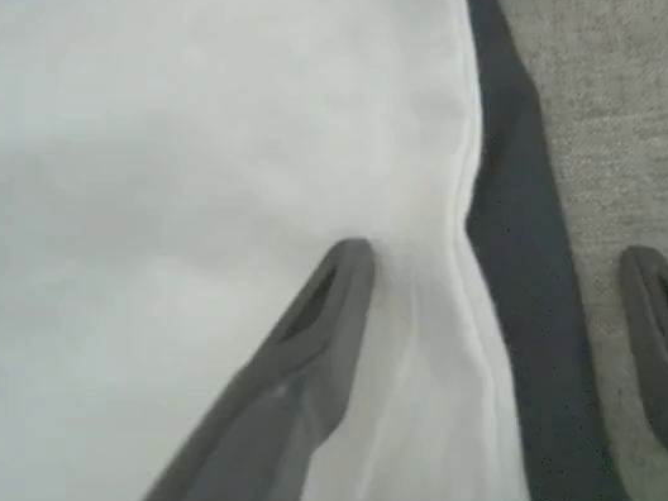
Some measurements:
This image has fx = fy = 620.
Seen from the camera, point (x=62, y=328) lies at a depth of 14.9 centimetres.
Seen from the camera, point (x=254, y=382) lies at a depth of 8.2 centimetres.
Seen from the camera, point (x=103, y=251) lies at a depth of 14.3 centimetres.
Seen from the camera, point (x=39, y=278) lies at a depth of 15.2 centimetres.
Seen from the camera, point (x=659, y=127) lies at a depth of 10.4 centimetres.
Seen from the camera, point (x=640, y=129) lies at a depth of 10.5 centimetres.
